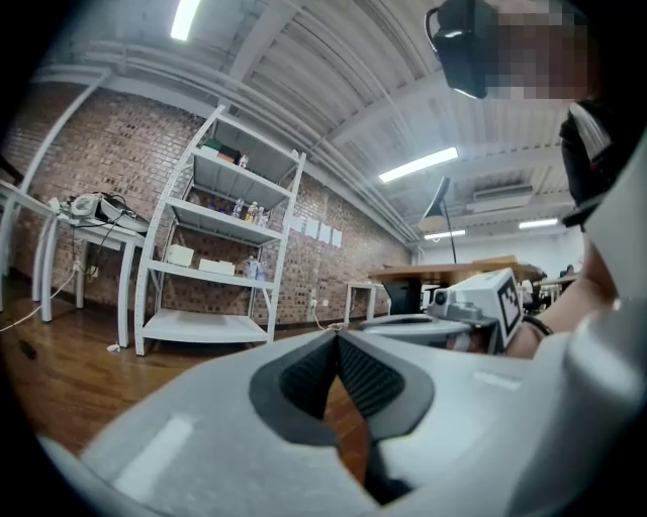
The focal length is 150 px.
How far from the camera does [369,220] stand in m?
3.326

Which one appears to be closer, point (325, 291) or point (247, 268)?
point (247, 268)

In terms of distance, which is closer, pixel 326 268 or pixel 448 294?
pixel 448 294

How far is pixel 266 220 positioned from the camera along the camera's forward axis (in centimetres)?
146.9

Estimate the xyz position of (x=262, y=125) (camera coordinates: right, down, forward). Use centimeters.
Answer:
(-92.8, -192.2, 171.2)

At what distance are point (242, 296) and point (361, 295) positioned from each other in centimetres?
211.1

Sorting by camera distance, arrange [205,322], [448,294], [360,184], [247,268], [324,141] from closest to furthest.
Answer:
[448,294] → [205,322] → [247,268] → [324,141] → [360,184]

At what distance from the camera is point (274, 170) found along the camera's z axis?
151.5 centimetres

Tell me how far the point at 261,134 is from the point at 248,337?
8.275 ft

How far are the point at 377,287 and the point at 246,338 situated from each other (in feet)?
6.345

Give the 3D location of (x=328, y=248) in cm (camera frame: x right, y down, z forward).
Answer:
(2.9, -13.3, 236.4)

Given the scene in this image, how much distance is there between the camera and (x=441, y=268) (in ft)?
1.336

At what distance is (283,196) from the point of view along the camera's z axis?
52.47 inches

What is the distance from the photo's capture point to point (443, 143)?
1.706m

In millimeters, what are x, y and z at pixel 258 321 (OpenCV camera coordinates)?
(-752, 714, 1535)

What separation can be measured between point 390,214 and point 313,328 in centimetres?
291.1

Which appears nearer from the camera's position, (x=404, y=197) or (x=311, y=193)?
(x=311, y=193)

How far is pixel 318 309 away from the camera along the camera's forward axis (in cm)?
214.8

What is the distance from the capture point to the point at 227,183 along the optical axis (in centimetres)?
117.0

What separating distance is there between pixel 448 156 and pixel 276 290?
8.088 feet

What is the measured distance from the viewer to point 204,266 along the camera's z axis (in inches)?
34.92

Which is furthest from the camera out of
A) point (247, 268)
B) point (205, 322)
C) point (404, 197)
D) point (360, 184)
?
point (404, 197)

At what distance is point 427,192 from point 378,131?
188.5 centimetres
